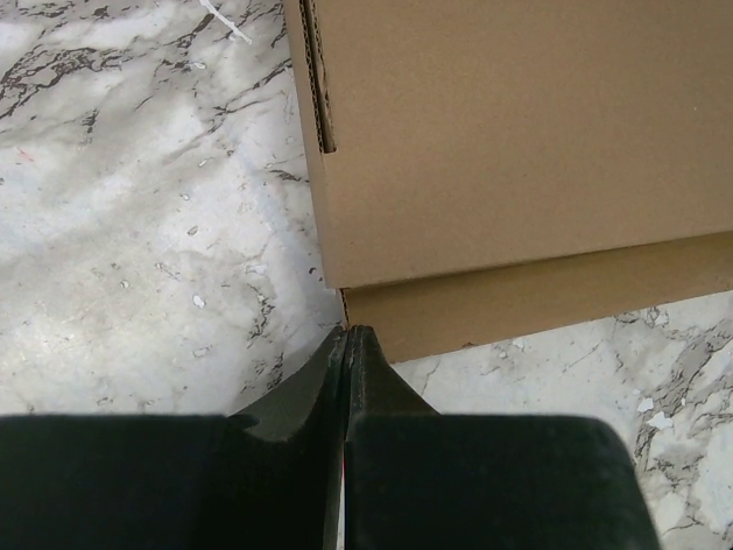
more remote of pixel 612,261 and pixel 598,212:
pixel 612,261
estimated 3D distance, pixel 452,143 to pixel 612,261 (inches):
3.3
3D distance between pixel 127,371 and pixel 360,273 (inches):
3.3
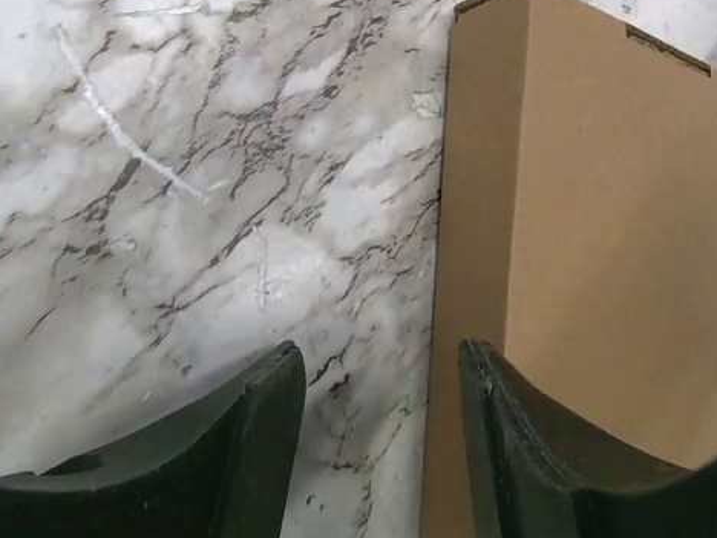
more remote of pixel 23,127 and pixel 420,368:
pixel 420,368
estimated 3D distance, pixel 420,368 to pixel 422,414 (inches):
0.5
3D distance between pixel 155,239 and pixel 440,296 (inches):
3.1
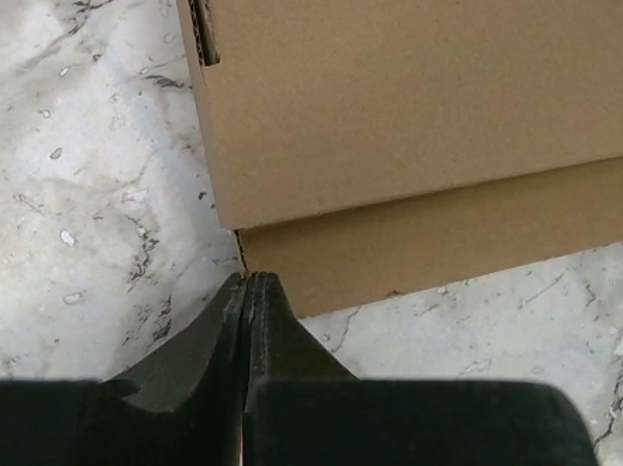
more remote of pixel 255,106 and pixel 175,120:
pixel 175,120
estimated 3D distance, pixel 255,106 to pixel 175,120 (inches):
1.5
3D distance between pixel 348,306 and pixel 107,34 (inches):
4.1
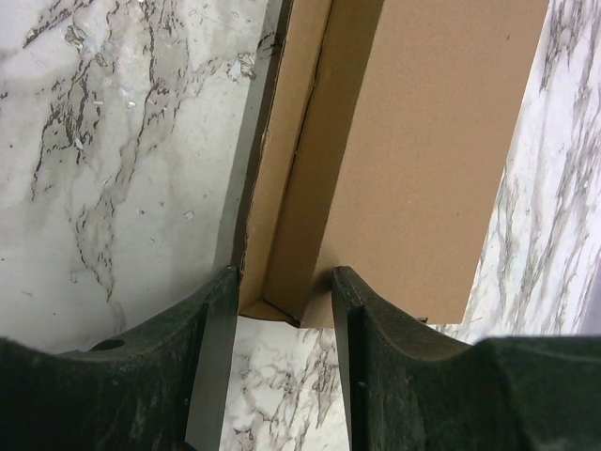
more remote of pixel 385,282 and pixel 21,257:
pixel 385,282
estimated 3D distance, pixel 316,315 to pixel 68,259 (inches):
3.6
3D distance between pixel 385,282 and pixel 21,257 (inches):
5.5
